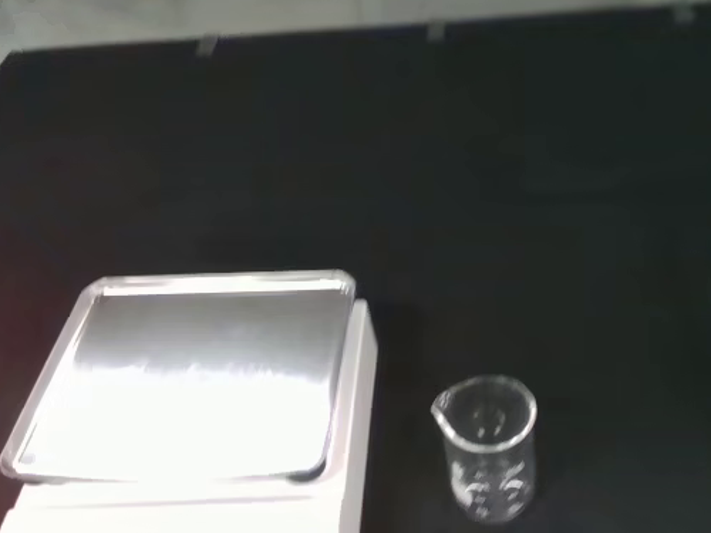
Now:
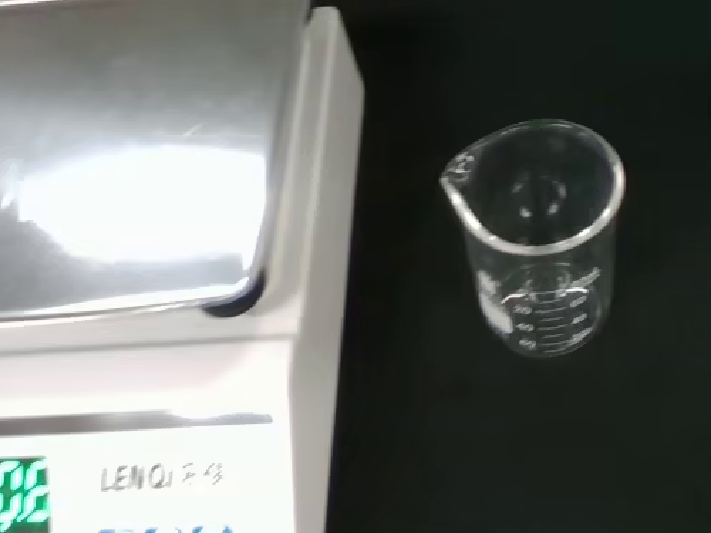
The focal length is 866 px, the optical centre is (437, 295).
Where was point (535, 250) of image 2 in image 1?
[485, 449]
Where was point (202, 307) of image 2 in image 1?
[290, 477]
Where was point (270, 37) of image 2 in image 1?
[330, 319]
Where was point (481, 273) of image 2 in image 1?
[454, 464]
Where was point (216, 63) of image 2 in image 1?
[296, 333]
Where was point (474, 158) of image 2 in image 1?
[451, 395]
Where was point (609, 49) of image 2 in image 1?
[535, 330]
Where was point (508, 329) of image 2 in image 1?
[469, 502]
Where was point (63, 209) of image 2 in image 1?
[202, 418]
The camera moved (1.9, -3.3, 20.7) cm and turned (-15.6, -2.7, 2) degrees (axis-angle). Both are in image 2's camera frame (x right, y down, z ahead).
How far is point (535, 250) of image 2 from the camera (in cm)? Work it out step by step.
In image 1: (485, 449)
Lens distortion: small
Without the rotation = (485, 449) rotated by (15.6, 2.7, -2) degrees = (527, 209)
Shift in y = 209 − 250 = -41 px
Pixels from centre = 209 − 295 = -86 px
Depth = (focal length × move down − pixels from centre × move ahead) ÷ shift = (866 × (-3.3) − (-86) × 20.7) ÷ (-41) = (-2857.8 − (-1780.2)) ÷ (-41) = -1077.6 ÷ (-41) = 26.3 cm
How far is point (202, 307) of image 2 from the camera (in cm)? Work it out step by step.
In image 1: (290, 477)
Lens distortion: small
Without the rotation = (290, 477) rotated by (15.6, 2.7, -2) degrees = (337, 242)
Shift in x = 337 − 202 = 135 px
Pixels from centre = 337 − 437 = -100 px
Depth = (focal length × move right − pixels from centre × move ahead) ÷ shift = (866 × 1.9 − (-100) × 20.7) ÷ 135 = (1645.4 − (-2070)) ÷ 135 = 3715.4 ÷ 135 = 27.5 cm
